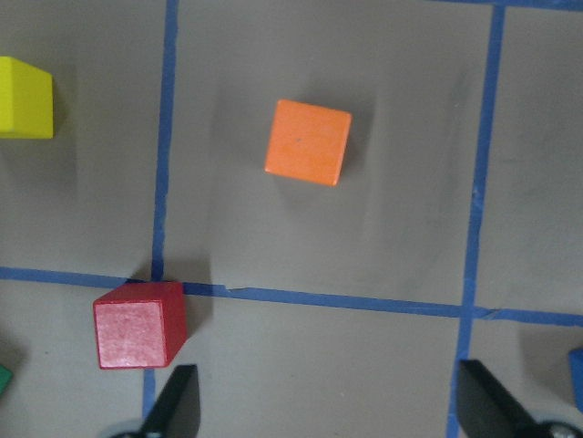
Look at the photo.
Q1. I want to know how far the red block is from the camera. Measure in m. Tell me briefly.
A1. Depth: 0.29 meters.

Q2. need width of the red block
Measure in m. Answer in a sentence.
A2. I'd say 0.06 meters.

